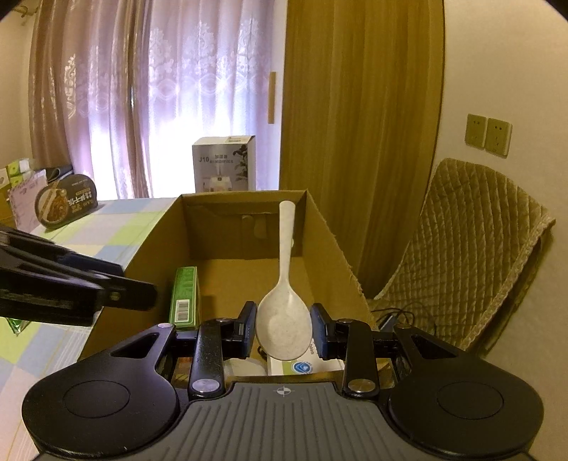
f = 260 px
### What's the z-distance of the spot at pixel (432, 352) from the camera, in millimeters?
70

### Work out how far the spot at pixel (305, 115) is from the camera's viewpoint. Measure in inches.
25.9

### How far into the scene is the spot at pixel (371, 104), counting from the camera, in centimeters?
64.8

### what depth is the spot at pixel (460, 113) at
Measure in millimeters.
569

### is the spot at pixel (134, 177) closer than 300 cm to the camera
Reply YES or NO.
YES

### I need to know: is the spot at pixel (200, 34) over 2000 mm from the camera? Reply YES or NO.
NO

